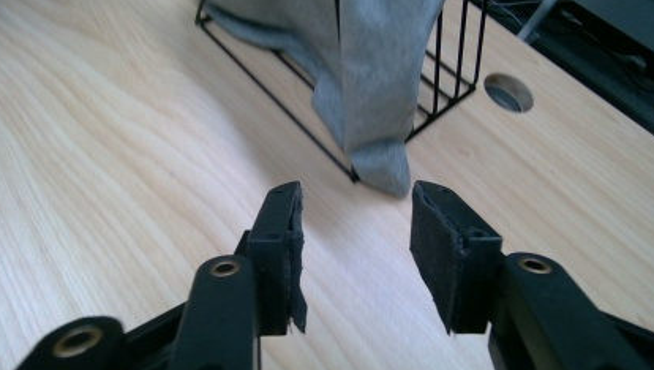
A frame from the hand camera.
Compute the depth of the cloth @ (381,163) in camera coordinates.
[1] 123 millimeters
[2] 212 millimeters
2
Which has the larger depth value, the spot at pixel (613,214) or the spot at pixel (95,302)?
[1] the spot at pixel (95,302)
[2] the spot at pixel (613,214)
2
How far away from the viewer does the spot at pixel (378,45) sit?
[1] 166 millimeters
[2] 352 millimeters
1
Does the spot at pixel (394,57) appear closer to the camera than the spot at pixel (490,68) in this picture?
[1] No
[2] Yes
2
From where this photo was taken, how far away is the spot at pixel (547,176)?
[1] 154 millimeters
[2] 274 millimeters
2
Is the spot at pixel (457,261) nearer than 100 millimeters to the camera or not?
[1] No
[2] Yes
2
What distance separates the spot at pixel (613,214) from the cloth @ (381,163)?
[1] 108 millimeters
[2] 202 millimeters
2
